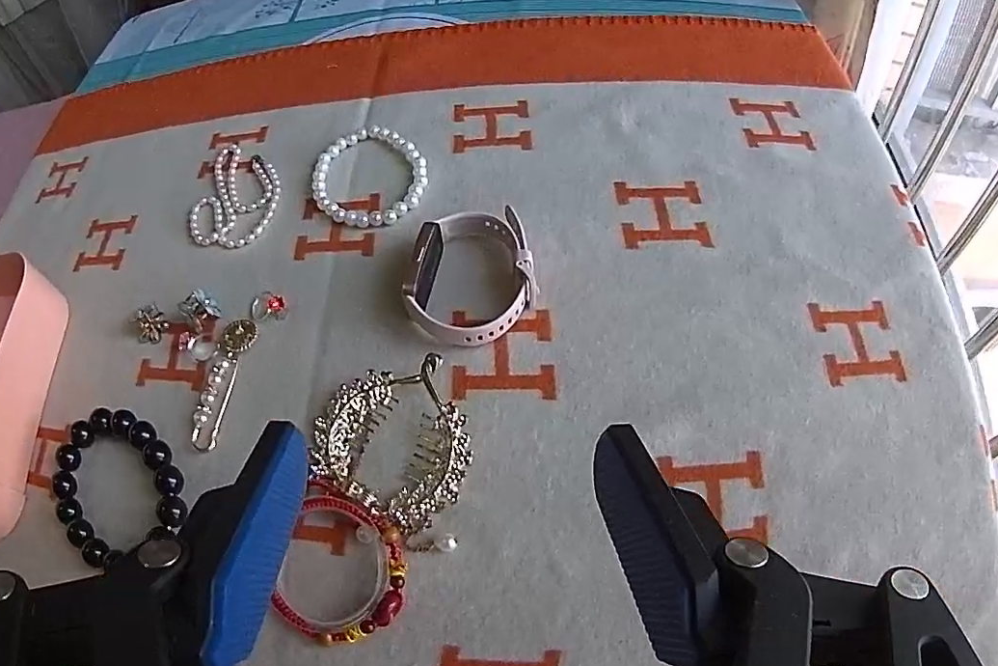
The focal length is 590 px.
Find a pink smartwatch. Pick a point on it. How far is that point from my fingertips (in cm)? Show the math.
Where the fingertips would meet: at (453, 456), depth ≈ 12.9 cm
Pink smartwatch: at (461, 224), depth ≈ 29.4 cm
Ahead = object depth − fingertip depth = 29.4 − 12.9 = 16.5 cm
Right of the fingertips ≈ 0.5 cm
Down from the fingertips ≈ -7.1 cm
Straight-line distance = √(ahead² + right² + down²) = √(16.5² + 0.5² + (-7.1)²) = 18.0 cm
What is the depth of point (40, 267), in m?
0.354
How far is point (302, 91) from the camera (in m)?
0.394
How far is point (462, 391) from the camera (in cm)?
25.8
